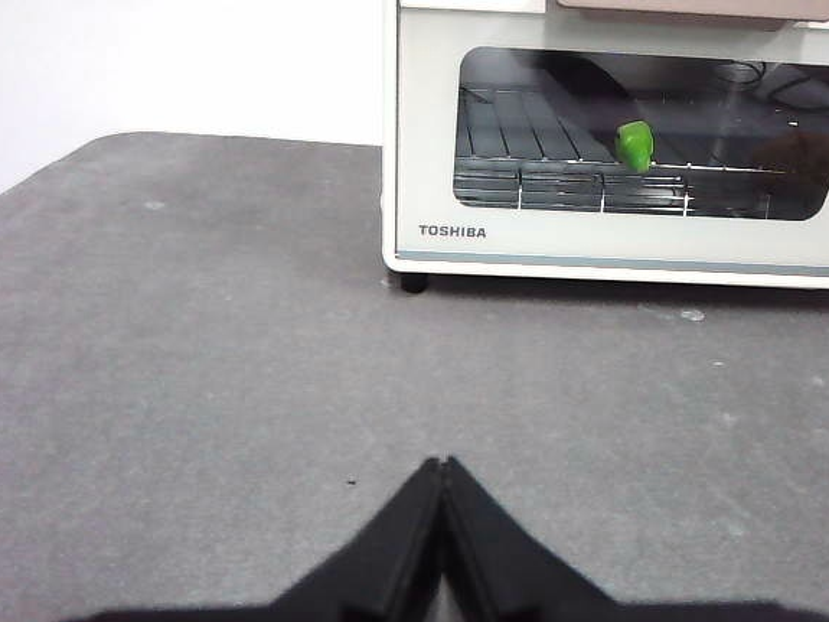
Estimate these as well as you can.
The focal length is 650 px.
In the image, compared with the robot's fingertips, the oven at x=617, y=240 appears higher.
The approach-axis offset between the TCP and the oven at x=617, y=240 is 30 centimetres.
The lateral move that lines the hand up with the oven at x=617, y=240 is 11 centimetres to the right.
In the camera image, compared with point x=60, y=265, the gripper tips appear lower.
